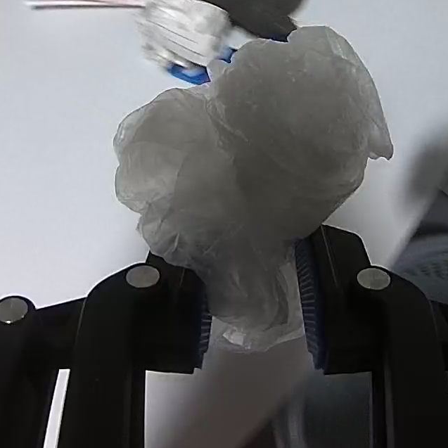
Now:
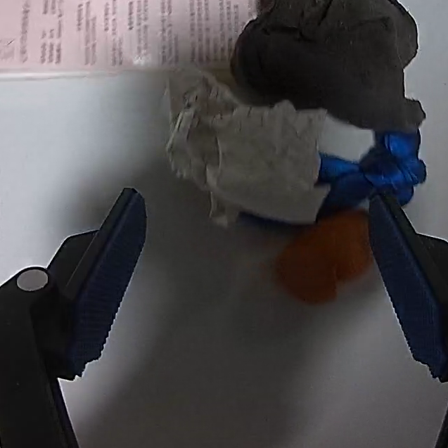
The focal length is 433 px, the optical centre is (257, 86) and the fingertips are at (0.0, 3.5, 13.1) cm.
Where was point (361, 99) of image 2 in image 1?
[248, 11]
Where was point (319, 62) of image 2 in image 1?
out of view
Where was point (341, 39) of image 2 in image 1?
out of view
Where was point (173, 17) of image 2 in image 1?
out of view
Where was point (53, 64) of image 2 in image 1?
out of view
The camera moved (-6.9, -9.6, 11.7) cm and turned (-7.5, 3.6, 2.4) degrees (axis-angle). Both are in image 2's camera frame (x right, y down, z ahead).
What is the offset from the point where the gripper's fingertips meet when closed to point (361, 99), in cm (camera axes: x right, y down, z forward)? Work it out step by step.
In image 1: (248, 11)
Lens distortion: small
Without the rotation = (248, 11) rotated by (7.5, -3.6, -2.4) degrees = (215, -48)
Disparity in y = -48 - 99 = -147 px
Pixels from centre = -48 - 86 = -134 px
Depth = (focal length * move down - pixels from centre * move ahead) / disparity = (433 * (-9.6) - (-134) * 11.7) / (-147) = (-4156.8 - (-1567.8)) / (-147) = -2589 / (-147) = 17.6 cm
Right of the camera = (x - centre x) * depth / focal length = (361 - 257) * 17.6 / 433 = 4.2 cm
Down from the camera = (y - centre y) * depth / focal length = (99 - 86) * 17.6 / 433 = 0.5 cm
Offset = (right, down, depth) - fingertips = (4.2, 0.5, 17.6) - (0.0, 3.5, 13.1) = (4.2, -3.0, 4.5) cm
Between the fingers? no
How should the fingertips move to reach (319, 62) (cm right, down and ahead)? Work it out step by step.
In image 1: out of view, so can't triangulate
Depth by eye ~ 17.4 cm
Right of the camera = (x - centre x) * depth / focal length = (319 - 257) * 17.4 / 433 = 2.5 cm
Down from the camera = (y - centre y) * depth / focal length = (62 - 86) * 17.4 / 433 = -1.0 cm
Offset = (right, down, depth) - fingertips = (2.5, -1.0, 17.4) - (0.0, 3.5, 13.1) = (2.5, -4.5, 4.3) cm
Between the fingers? no
